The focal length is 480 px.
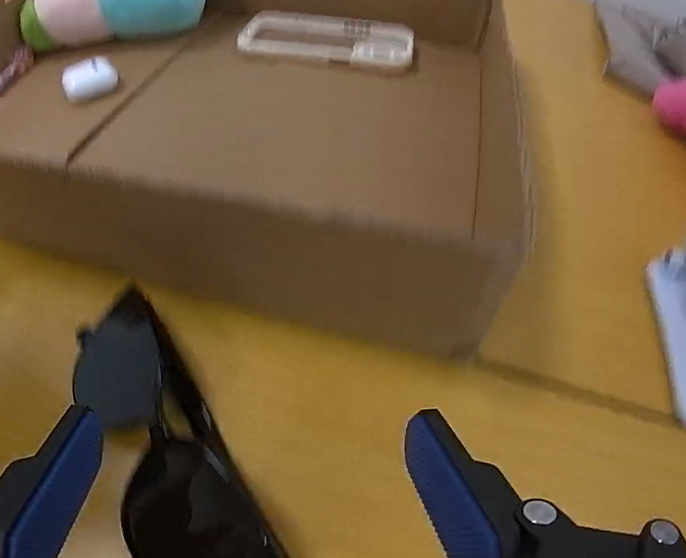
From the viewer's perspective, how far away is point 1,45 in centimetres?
32.8

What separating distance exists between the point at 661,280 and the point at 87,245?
322 mm

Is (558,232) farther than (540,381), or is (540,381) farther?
(558,232)

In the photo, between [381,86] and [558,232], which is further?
[381,86]

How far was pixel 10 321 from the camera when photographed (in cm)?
20.0

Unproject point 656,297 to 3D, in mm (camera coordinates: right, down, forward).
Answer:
(188, 10, 240)

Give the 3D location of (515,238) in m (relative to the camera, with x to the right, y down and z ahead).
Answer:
(0.058, -0.013, 0.153)

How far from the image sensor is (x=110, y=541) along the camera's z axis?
0.480ft

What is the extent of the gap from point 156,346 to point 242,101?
0.21 m

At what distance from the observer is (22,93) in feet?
1.07

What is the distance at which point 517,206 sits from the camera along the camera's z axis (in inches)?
6.42

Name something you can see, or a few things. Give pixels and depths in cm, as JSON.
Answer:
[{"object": "shallow cardboard box", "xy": [328, 241], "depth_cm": 15.7}, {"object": "white earbud case", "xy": [90, 81], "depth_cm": 30.6}, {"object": "cream phone case", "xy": [328, 42], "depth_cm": 38.8}]

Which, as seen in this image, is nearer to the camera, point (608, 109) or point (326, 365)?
point (326, 365)

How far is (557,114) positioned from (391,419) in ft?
1.03

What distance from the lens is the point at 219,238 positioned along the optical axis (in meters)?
0.17

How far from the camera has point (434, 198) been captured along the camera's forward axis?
0.891 ft

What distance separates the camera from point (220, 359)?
7.95 inches

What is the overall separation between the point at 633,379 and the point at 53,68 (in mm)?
504
